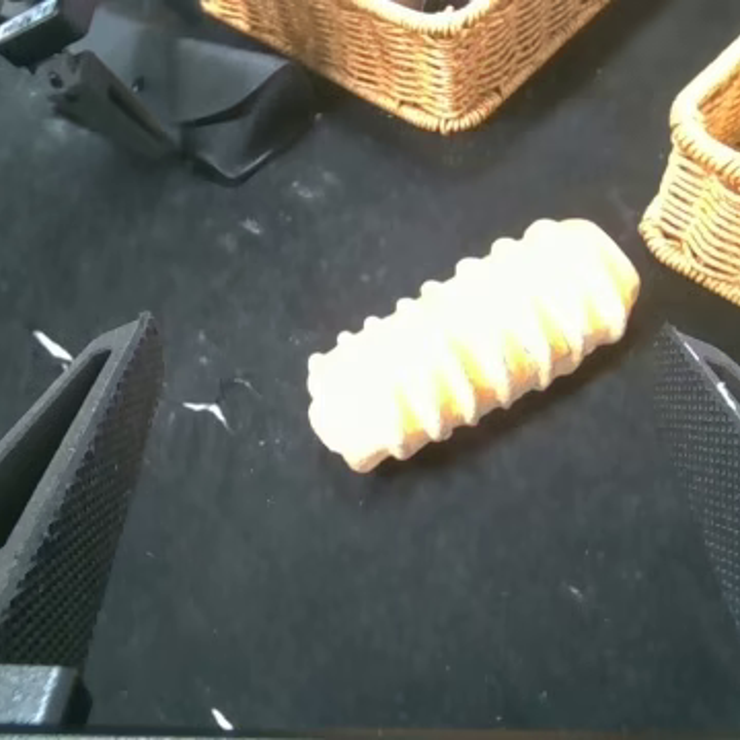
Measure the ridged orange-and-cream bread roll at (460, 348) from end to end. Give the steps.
Real size ≈ 14.5 cm
Endpoints: (319, 434), (622, 252)
Apparent size = √((622 − 319)² + (434 − 252)²) = 353 px
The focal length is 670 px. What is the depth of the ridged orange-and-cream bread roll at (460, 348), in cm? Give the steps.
Distance = focal length × real size ÷ apparent size = 670 × 14.5 ÷ 353 = 27.5 cm
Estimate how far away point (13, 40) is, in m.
0.30
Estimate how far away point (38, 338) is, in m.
0.35
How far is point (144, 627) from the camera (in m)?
0.27
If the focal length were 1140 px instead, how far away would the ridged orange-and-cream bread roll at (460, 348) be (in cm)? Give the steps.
Distance = focal length × real size ÷ apparent size = 1140 × 14.5 ÷ 353 = 46.8 cm
